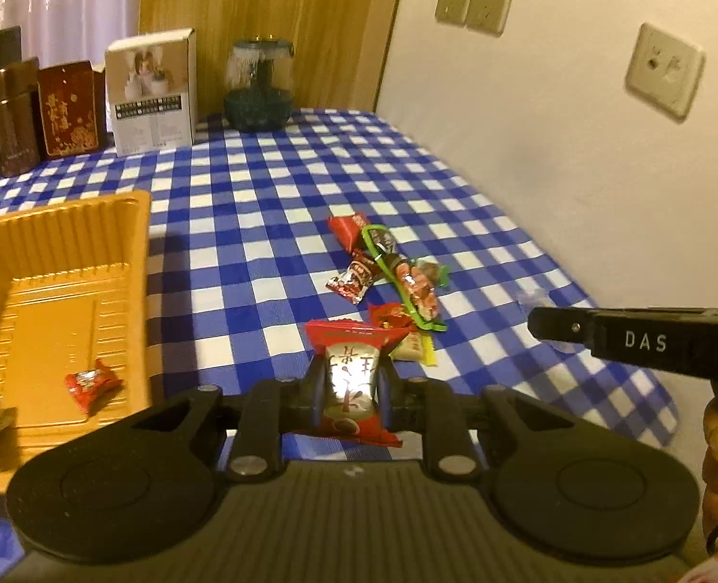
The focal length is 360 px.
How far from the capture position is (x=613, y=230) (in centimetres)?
33.1

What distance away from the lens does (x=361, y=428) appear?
4.97 inches

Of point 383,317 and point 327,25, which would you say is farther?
point 327,25

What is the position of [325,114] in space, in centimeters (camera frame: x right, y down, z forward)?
(-6.7, -36.3, 66.5)

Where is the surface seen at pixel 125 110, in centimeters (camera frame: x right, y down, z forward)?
(-35.0, -26.8, 39.7)

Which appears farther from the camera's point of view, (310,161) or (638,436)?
(310,161)

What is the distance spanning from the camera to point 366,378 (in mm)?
134

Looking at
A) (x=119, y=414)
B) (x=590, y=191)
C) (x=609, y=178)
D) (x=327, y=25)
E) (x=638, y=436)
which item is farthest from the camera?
(x=327, y=25)

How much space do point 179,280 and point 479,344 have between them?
0.891 ft

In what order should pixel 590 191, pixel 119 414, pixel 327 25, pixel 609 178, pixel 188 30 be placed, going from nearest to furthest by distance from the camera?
pixel 119 414
pixel 609 178
pixel 590 191
pixel 188 30
pixel 327 25

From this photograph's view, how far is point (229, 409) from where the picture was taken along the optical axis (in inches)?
3.54

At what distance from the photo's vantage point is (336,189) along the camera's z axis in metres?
0.448

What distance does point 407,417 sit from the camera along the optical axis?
0.322 ft

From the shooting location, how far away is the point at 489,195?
50.6 cm

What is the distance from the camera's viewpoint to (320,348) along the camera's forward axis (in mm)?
150

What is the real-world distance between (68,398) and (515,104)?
0.594 meters

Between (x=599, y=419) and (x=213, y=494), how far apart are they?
0.322 meters

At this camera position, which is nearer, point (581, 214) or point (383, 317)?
point (383, 317)

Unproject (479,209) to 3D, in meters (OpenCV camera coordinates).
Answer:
(0.170, -0.115, 0.472)

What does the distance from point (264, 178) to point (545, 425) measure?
442 mm

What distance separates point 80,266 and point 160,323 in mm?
128

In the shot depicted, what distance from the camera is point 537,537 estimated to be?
40mm

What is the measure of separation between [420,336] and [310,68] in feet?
1.948
